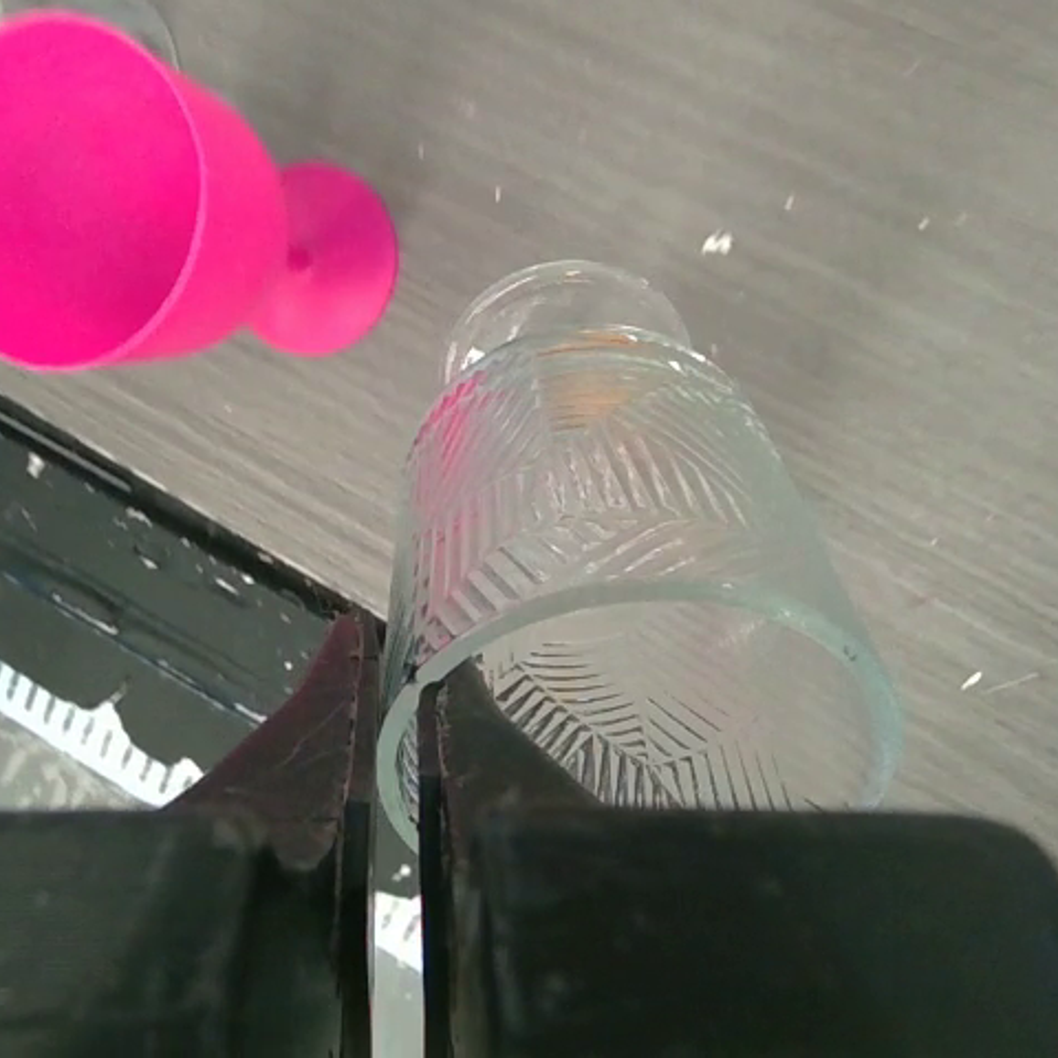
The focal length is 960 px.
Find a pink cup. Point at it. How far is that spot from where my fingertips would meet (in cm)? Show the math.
Where the fingertips would meet: pixel (402, 640), depth ≈ 14.9 cm
Pink cup: pixel (122, 236), depth ≈ 29.1 cm
Ahead = object depth − fingertip depth = 29.1 − 14.9 = 14.2 cm
Right of the fingertips ≈ -8.9 cm
Down from the fingertips ≈ -10.7 cm
Distance = √(ahead² + right² + down²) = √(14.2² + (-8.9)² + (-10.7)²) = 19.9 cm
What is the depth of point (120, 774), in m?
0.451
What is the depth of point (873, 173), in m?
0.327
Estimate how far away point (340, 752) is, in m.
0.090
